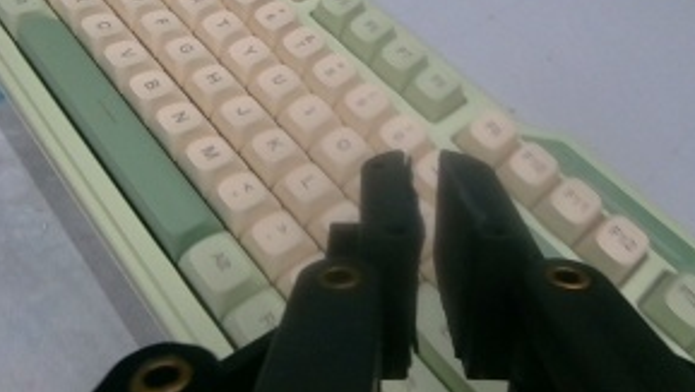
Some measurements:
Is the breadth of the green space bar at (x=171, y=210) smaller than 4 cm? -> yes
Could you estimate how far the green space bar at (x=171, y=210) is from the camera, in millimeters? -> 160 mm
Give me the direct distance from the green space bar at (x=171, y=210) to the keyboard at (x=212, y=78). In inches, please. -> 2.2 in
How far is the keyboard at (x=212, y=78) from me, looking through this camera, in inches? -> 7.6 in
